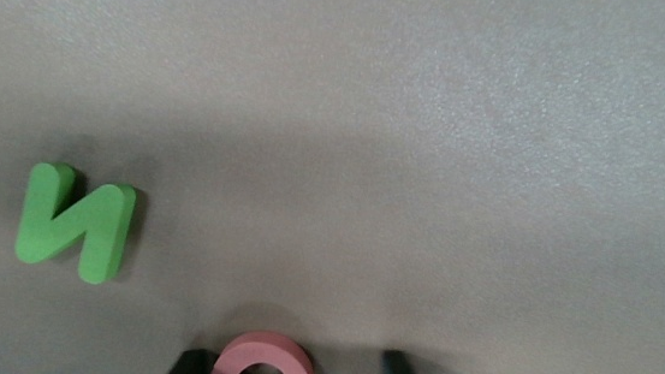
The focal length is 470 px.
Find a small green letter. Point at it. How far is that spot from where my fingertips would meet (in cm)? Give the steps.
Where the fingertips would meet: pixel (294, 372), depth: about 16.4 cm
Small green letter: pixel (53, 225), depth: about 14.0 cm
Ahead = object depth - fingertip depth = 14.0 - 16.4 = -2.4 cm
Right of the fingertips: about -7.1 cm
Down from the fingertips: about -5.3 cm
Straight-line distance = sqrt(ahead^2 + right^2 + down^2) = sqrt((-2.4)^2 + (-7.1)^2 + (-5.3)^2) = 9.2 cm
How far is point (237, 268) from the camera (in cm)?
14.7
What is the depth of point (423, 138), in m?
0.14
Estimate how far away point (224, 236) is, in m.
0.15
